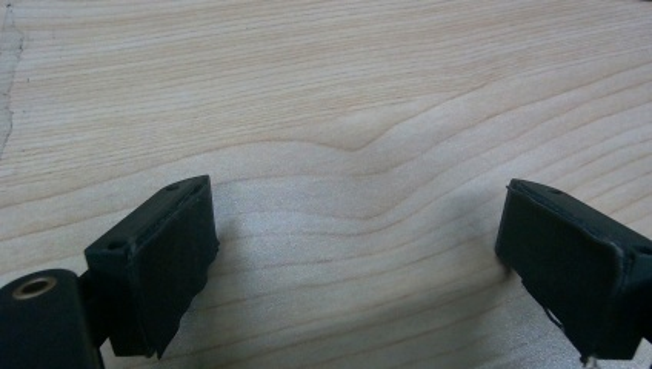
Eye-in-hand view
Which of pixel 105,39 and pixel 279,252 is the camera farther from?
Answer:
pixel 105,39
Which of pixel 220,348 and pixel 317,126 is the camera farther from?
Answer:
pixel 317,126
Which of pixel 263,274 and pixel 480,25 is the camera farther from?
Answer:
pixel 480,25
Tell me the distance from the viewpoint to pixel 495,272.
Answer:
roughly 10.3 cm
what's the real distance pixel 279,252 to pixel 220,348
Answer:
roughly 3.1 cm
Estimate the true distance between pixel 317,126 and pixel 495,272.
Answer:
roughly 7.7 cm
